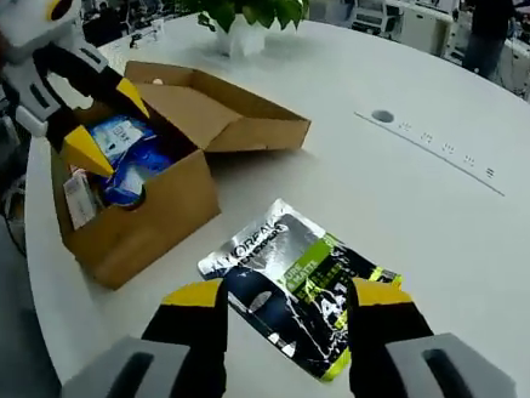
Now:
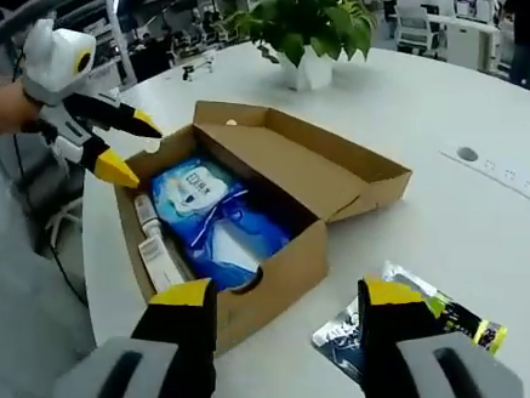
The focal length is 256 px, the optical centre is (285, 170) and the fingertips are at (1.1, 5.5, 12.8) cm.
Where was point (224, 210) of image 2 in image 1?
[136, 153]
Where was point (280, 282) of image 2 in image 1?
[166, 209]
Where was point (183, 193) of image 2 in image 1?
[108, 142]
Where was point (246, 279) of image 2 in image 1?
[133, 200]
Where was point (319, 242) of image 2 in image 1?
[200, 171]
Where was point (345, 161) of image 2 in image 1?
[236, 106]
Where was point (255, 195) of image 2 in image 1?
[162, 140]
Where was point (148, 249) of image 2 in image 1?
[70, 185]
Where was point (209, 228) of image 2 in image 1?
[120, 168]
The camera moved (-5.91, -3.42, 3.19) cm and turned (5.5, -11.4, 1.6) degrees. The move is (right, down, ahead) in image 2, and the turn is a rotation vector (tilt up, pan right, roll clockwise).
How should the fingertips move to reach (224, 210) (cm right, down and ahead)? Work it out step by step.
In image 1: (136, 153)
Lens distortion: too large to triangulate
Depth ≈ 27.9 cm
Right of the camera ≈ -6.9 cm
Down from the camera ≈ 4.5 cm
From the fingertips = (right, down, depth) - fingertips = (-6.9, 4.5, 27.9) - (1.1, 5.5, 12.8) = (-8.0, -1.0, 15.1) cm
If I closed now, would that point be between the fingertips? no
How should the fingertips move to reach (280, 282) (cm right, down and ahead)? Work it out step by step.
In image 1: (166, 209)
Lens distortion: too large to triangulate
Depth ≈ 19.2 cm
Right of the camera ≈ -0.4 cm
Down from the camera ≈ 9.0 cm
From the fingertips = (right, down, depth) - fingertips = (-0.4, 9.0, 19.2) - (1.1, 5.5, 12.8) = (-1.5, 3.5, 6.4) cm
If I closed now, would that point be between the fingertips? no
